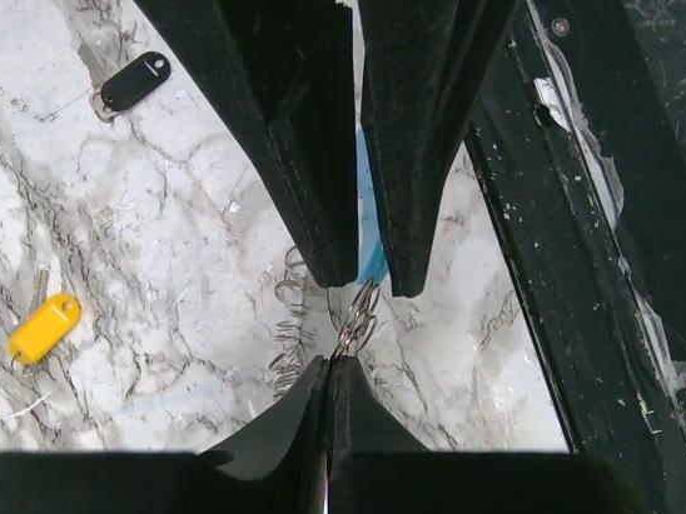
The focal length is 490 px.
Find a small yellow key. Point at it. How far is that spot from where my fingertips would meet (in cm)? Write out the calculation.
Where the fingertips would meet: pixel (333, 367), depth ≈ 14.9 cm
Small yellow key: pixel (56, 318), depth ≈ 29.1 cm
Ahead = object depth - fingertip depth = 29.1 - 14.9 = 14.2 cm
Right of the fingertips ≈ -17.3 cm
Down from the fingertips ≈ -1.2 cm
Total distance = √(ahead² + right² + down²) = √(14.2² + (-17.3)² + (-1.2)²) = 22.4 cm
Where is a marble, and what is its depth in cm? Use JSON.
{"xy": [150, 221], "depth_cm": 30.2}
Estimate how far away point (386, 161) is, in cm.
8.8
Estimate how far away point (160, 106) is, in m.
0.309
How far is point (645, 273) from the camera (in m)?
0.304
